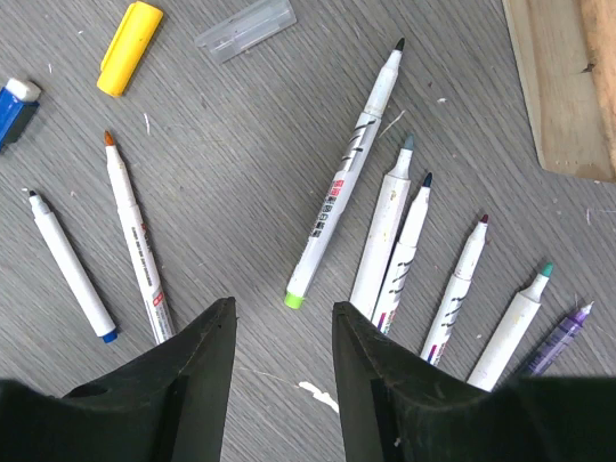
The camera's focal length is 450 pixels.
Is the white marker at (525, 307) left or right of the gripper, and by how much? [cm]
right by 12.2
how far do I still have to push forward to be even with the white marker at (525, 307)
[cm] Leave out the unit.
4.3
